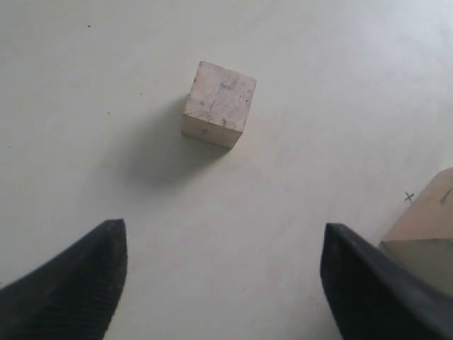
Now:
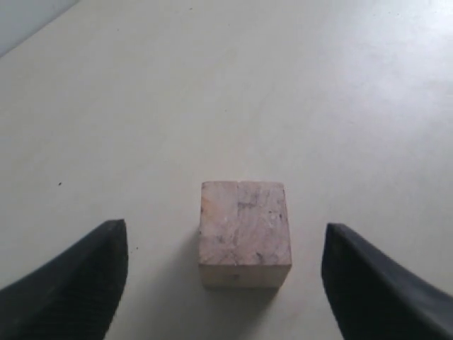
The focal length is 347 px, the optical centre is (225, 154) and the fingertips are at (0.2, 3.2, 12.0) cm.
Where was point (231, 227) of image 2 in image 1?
[211, 97]
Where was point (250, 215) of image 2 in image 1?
[227, 94]
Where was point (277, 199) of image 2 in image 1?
[248, 89]
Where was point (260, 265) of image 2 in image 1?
[222, 127]
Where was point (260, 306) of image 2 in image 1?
[213, 158]
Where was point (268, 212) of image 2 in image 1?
[239, 96]
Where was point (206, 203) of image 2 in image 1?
[199, 76]
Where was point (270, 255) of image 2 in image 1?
[231, 123]
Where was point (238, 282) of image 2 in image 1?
[206, 136]
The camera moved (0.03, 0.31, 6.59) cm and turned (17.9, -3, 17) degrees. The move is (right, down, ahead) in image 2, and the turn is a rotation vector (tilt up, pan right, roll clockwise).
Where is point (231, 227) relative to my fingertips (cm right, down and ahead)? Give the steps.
Same point in image 1: (211, 97)
Lens distortion: small
Without the rotation = (211, 97) rotated by (-17.9, 3, -17) degrees = (229, 209)
Parallax in y = 209 - 227 = -18 px
Pixels from centre = 209 - 154 = 55 px
Depth = (focal length * move down - pixels from centre * move ahead) / parallax = (347 * 0.31 - 55 * 6.59) / (-18) = (107.57 - 362.45) / (-18) = -254.88 / (-18) = 14.2 cm
Right of the camera = (x - centre x) * depth / focal length = (231 - 225) * 14.2 / 347 = 0.2 cm
Down from the camera = (y - centre y) * depth / focal length = (227 - 154) * 14.2 / 347 = 3.0 cm
From the fingertips = (right, down, depth) - fingertips = (0.2, 3.0, 14.2) - (0.2, 3.2, 12.0) = (0.0, -0.2, 2.2) cm
If I closed now, would that point be between the fingertips? no
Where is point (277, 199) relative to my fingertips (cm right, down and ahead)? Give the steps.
Same point in image 1: (248, 89)
Lens distortion: small
Without the rotation = (248, 89) rotated by (-17.9, 3, -17) degrees = (262, 190)
Parallax in x = 262 - 277 = -15 px
Pixels from centre = 262 - 225 = 37 px
Depth = (focal length * move right - pixels from centre * move ahead) / parallax = (347 * 0.03 - 37 * 6.59) / (-15) = (10.41 - 243.83) / (-15) = -233.42 / (-15) = 15.6 cm
Right of the camera = (x - centre x) * depth / focal length = (277 - 225) * 15.6 / 347 = 2.3 cm
Down from the camera = (y - centre y) * depth / focal length = (199 - 154) * 15.6 / 347 = 2.0 cm
From the fingertips = (right, down, depth) - fingertips = (2.3, 2.0, 15.6) - (0.2, 3.2, 12.0) = (2.1, -1.2, 3.6) cm
If I closed now, would that point be between the fingertips? no
